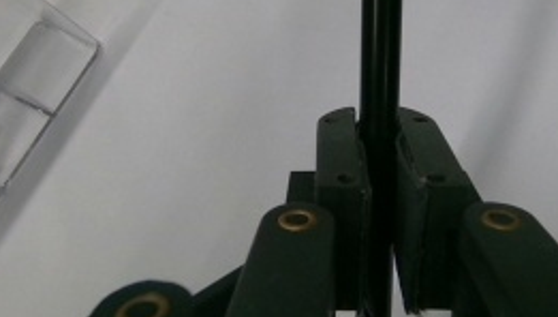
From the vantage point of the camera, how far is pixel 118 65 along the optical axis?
23.3 centimetres

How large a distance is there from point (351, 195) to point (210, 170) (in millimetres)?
128

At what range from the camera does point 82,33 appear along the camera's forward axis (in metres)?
0.23

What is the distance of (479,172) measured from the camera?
0.15 meters

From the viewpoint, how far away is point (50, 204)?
22.0 centimetres

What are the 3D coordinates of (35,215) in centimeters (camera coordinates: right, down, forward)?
(-10.8, 2.5, 22.1)

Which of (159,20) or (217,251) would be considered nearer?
(217,251)

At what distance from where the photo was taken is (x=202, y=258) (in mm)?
182

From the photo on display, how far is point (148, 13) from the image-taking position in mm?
238

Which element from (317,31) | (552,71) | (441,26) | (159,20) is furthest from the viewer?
(159,20)

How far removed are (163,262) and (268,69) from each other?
8.8cm

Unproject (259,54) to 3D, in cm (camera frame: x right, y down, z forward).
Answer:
(-0.8, -4.6, 20.3)

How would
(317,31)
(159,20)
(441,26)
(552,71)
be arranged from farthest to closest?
(159,20), (317,31), (441,26), (552,71)

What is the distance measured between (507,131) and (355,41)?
7.0 cm

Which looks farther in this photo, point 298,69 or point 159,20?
point 159,20

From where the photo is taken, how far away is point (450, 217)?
0.226 feet

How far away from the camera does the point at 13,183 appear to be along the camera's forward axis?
0.23 metres

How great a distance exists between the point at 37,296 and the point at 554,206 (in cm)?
20.1

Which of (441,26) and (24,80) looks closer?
(441,26)

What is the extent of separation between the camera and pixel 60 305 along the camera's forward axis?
0.20 m

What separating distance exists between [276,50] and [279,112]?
3.0 centimetres

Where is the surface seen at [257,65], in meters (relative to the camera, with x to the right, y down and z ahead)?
(-0.009, -0.041, 0.201)

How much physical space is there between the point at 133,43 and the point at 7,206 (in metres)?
0.10
